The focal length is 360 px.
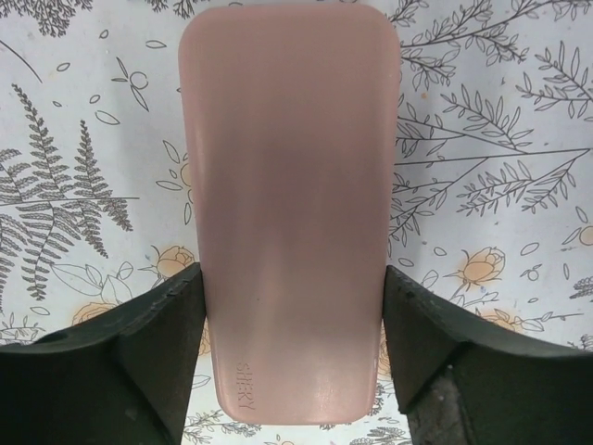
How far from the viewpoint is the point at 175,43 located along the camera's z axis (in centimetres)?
13.5

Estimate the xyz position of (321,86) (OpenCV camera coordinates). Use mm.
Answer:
(7, -43, 110)

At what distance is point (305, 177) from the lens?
12.0cm

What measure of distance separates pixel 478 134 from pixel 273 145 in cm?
8.5

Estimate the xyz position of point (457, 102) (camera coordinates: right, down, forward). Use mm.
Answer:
(62, -48, 139)

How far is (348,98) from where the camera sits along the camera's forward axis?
11.2cm

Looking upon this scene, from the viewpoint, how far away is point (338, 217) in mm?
124

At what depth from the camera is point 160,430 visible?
97 millimetres

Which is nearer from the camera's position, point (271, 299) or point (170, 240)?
point (271, 299)

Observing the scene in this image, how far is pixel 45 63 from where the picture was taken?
0.455ft

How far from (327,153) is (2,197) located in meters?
0.15

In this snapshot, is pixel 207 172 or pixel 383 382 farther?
pixel 383 382

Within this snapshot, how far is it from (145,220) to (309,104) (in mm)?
93

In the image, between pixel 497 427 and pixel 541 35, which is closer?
pixel 497 427

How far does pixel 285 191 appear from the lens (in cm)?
12.1

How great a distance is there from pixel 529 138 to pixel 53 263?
0.22 m

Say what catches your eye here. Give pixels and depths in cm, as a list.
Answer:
- pink case [288,203]: 12.2 cm

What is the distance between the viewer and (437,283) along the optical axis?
167 mm
